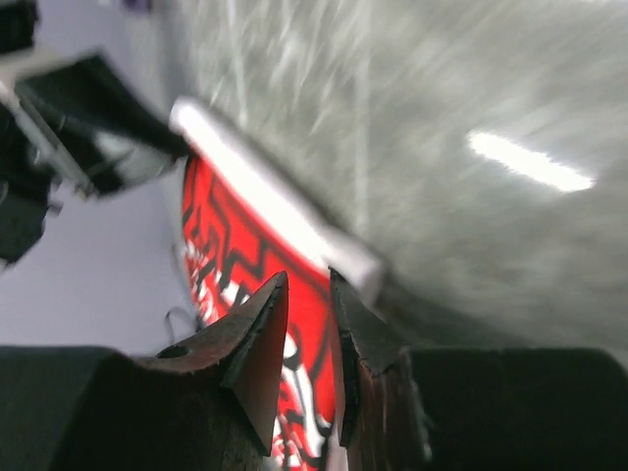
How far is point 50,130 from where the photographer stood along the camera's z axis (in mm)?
283

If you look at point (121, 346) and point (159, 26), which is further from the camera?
point (121, 346)

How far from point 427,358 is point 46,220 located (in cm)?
81.7

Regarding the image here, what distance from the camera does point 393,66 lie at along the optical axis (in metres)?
0.101

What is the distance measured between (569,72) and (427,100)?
3.4cm

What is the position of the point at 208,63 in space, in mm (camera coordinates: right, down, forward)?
(-70, -105, 236)

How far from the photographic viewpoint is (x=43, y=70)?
286mm

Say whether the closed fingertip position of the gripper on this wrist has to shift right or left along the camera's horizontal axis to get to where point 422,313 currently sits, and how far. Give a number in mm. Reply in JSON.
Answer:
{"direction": "right", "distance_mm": 37}

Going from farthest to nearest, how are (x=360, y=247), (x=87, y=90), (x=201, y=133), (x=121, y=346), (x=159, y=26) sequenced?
(x=121, y=346) → (x=159, y=26) → (x=87, y=90) → (x=201, y=133) → (x=360, y=247)

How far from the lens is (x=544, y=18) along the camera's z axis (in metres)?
0.067

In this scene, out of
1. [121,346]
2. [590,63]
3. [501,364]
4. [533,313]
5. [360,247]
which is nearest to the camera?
[501,364]

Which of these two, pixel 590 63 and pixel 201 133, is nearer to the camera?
pixel 590 63

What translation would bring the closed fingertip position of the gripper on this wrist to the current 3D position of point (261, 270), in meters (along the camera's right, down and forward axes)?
(-0.026, 0.001, 0.054)

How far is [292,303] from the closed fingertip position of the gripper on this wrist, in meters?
0.033

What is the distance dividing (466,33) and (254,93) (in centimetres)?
12.5

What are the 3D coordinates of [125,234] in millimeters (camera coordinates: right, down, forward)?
(-394, 1, 768)

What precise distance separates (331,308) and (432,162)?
67 mm

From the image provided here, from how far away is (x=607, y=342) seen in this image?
0.073 meters

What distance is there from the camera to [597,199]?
0.068 meters

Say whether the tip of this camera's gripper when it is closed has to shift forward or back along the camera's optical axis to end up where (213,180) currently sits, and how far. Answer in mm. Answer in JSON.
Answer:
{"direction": "forward", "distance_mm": 106}

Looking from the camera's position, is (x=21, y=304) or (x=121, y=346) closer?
(x=21, y=304)

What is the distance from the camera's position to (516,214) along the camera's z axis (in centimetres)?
8.2

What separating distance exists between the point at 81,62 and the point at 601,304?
0.369 metres

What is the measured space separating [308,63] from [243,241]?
0.112 m

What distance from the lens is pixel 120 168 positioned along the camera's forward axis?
0.300 metres

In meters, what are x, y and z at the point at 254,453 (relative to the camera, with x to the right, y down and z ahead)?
(-0.016, 0.053, 0.092)

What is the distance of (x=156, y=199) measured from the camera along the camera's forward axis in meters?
0.765
